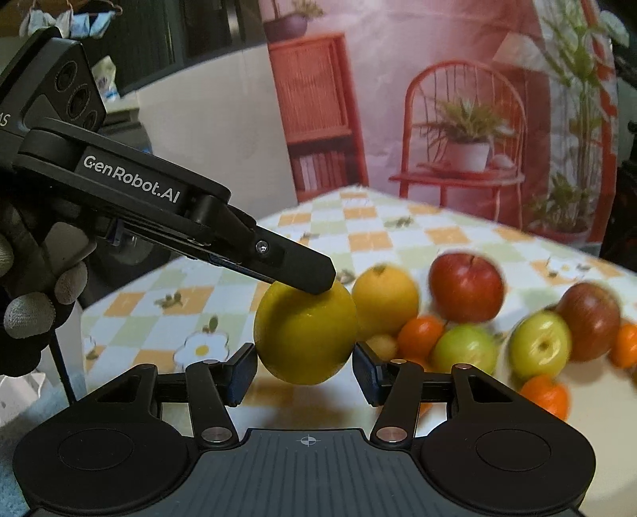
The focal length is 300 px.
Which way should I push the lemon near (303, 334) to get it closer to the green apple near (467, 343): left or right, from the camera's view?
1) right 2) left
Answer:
1) right
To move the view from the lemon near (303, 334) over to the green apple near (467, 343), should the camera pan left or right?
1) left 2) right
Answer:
2) right
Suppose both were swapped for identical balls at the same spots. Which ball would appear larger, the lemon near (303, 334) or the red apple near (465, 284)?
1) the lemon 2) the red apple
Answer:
1) the lemon
